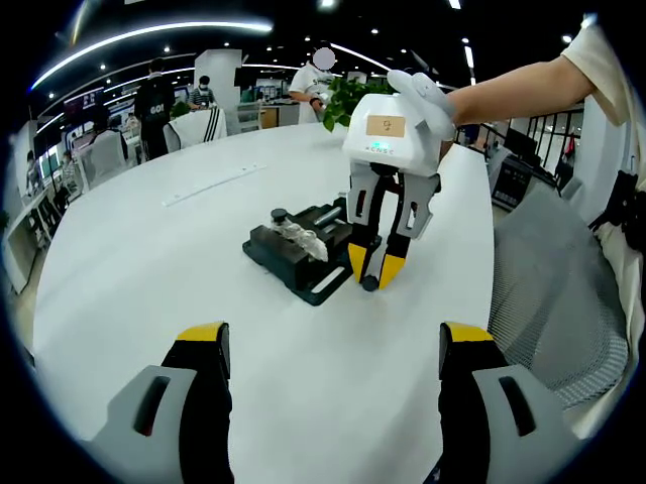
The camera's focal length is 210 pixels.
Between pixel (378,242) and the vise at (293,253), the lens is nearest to the vise at (293,253).
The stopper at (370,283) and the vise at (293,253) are 3.6 inches apart.
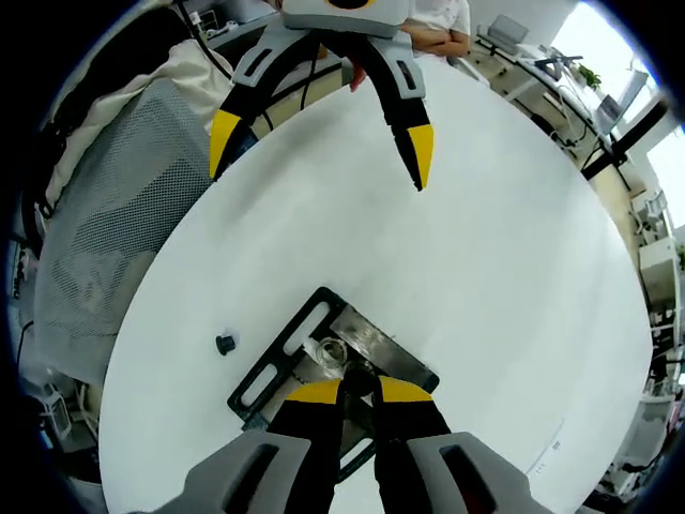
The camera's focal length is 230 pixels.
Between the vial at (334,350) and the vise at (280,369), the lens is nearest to the vial.
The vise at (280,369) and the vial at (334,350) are 2.7 inches apart.
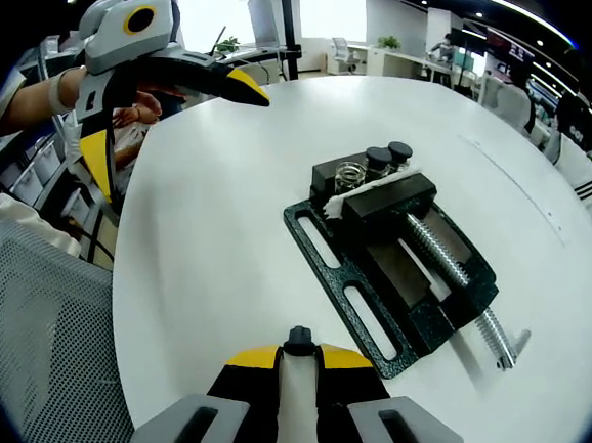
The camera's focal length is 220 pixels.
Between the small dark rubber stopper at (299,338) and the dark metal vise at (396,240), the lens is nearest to the small dark rubber stopper.
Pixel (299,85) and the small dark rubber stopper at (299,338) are 23.1 inches apart.
